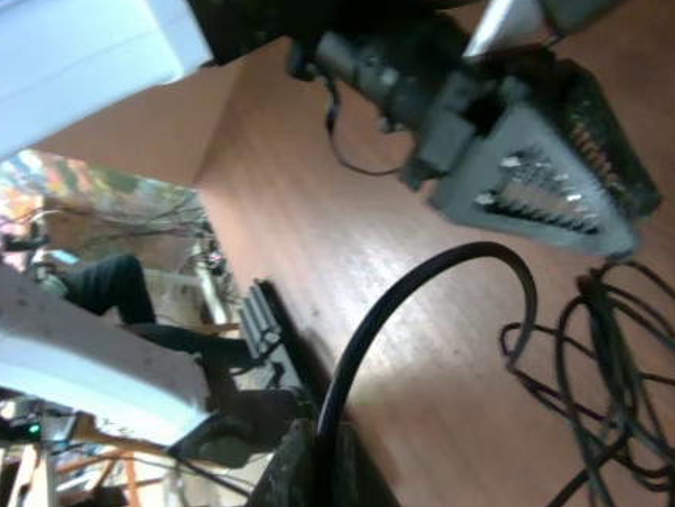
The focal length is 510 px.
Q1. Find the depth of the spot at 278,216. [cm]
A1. 67.1 centimeters.

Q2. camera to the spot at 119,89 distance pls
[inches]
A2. 9.0 inches.

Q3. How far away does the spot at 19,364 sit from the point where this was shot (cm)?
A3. 30.4 centimeters.

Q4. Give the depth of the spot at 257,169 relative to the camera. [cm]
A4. 74.0 centimeters.

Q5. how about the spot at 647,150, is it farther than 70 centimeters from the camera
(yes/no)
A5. No.

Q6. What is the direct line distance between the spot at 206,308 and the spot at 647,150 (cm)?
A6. 264.8 centimeters.

